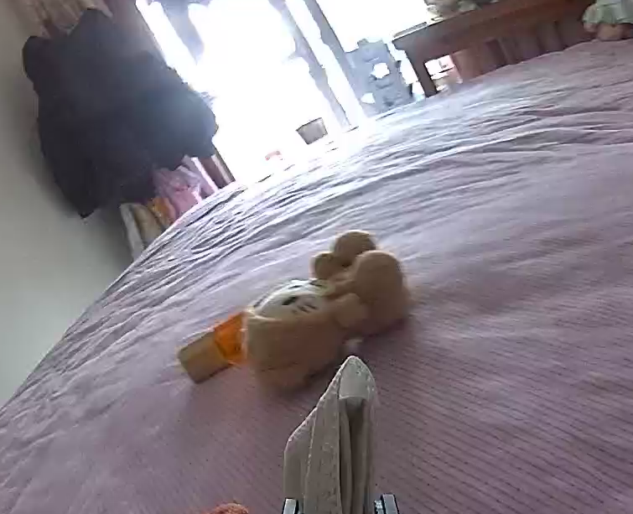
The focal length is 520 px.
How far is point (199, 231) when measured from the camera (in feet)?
3.855

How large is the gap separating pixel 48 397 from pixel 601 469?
0.680 m

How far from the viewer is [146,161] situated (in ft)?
7.507

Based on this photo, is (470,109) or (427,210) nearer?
(427,210)

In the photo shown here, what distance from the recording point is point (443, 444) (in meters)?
0.230

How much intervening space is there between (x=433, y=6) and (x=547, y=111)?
1.769m

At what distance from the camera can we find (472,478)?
203mm

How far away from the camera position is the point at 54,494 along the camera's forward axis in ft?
1.215

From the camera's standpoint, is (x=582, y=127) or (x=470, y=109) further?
(x=470, y=109)

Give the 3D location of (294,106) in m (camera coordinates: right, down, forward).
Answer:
(-0.125, -0.862, 2.846)

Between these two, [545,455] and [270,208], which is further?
[270,208]

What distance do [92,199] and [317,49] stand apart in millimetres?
1357

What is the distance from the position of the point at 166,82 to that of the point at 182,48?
1.919 ft

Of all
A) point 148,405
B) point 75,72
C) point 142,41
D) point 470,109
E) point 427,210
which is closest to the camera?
point 148,405

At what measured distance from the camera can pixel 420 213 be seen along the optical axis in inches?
21.63

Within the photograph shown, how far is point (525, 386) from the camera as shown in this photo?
240 mm

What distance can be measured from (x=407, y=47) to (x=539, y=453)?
2024mm

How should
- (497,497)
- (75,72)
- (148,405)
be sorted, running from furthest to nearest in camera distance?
(75,72)
(148,405)
(497,497)

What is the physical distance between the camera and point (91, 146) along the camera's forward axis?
84.18 inches

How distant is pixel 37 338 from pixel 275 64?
6.241 ft

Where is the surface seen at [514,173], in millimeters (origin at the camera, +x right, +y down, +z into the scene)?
(219, -103, 550)

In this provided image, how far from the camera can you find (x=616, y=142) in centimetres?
50.7

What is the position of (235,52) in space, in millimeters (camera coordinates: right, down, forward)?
(-466, -1217, 2825)
